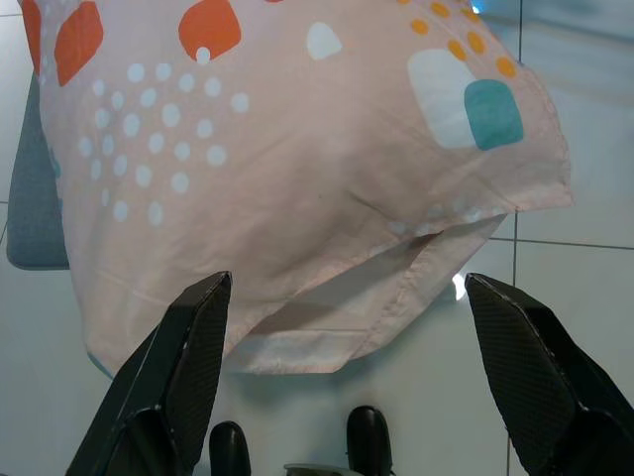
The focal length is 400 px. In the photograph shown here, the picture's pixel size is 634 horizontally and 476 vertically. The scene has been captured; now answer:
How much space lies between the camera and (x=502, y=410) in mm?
97

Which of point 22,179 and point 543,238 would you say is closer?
point 22,179

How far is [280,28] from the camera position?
0.951ft

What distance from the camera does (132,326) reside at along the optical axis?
0.28 m

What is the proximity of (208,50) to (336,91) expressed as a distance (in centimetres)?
10.0

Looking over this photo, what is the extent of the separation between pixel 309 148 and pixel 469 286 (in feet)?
0.61

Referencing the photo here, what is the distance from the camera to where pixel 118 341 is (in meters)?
0.28

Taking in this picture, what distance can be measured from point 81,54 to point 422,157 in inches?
11.17

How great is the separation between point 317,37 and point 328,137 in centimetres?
7.5

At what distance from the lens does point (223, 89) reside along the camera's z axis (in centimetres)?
28.6

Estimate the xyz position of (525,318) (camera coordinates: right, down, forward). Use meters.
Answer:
(0.044, 0.016, 0.085)

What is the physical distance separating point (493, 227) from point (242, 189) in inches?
8.94

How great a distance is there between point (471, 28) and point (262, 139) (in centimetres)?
18.6

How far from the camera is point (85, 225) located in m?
0.31

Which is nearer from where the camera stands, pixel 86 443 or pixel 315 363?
pixel 86 443

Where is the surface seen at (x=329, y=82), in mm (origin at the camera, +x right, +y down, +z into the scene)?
(10, -111, 282)

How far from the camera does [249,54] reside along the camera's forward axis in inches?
11.33

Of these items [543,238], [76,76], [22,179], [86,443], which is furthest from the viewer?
[543,238]

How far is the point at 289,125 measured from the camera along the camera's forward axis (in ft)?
0.92

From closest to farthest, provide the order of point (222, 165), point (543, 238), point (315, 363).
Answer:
point (222, 165) < point (315, 363) < point (543, 238)

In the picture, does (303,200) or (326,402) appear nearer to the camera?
(303,200)

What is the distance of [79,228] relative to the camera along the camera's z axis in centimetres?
31.4

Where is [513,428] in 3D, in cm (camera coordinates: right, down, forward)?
(4.5, 4.2, 9.1)
